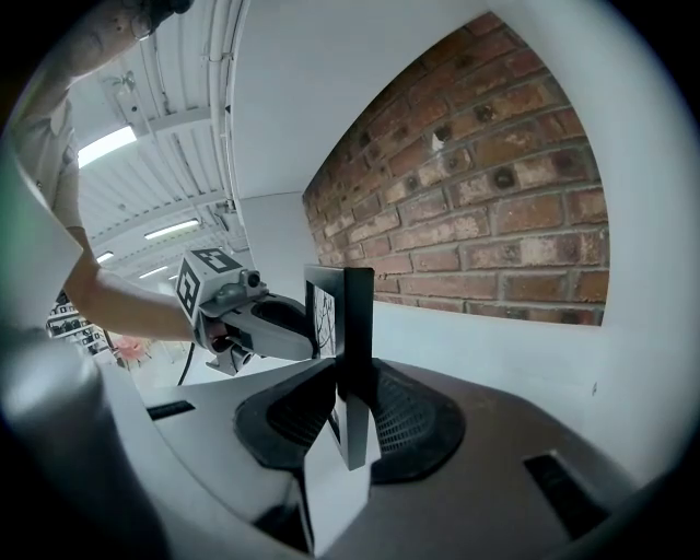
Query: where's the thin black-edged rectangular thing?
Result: It's between the black fingers of the near gripper, next to the tip of the other gripper.
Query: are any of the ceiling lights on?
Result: Yes, several of the ceiling lights are lit.
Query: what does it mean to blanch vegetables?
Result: Boil briefly, then chill in ice water.
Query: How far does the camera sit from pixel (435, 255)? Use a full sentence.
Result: The photo places pixel (435, 255) at a depth of 33.8 centimetres.
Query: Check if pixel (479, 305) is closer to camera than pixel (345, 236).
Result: yes
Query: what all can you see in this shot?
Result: A brick wall section, white walls, ceiling lights, a person's arm, a second gripper with square markers, and a thin black-edged rectangular object in the near gripper's jaws.
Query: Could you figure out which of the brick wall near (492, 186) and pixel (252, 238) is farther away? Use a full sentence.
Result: Between the brick wall near (492, 186) and pixel (252, 238), the more distant from the lens is pixel (252, 238).
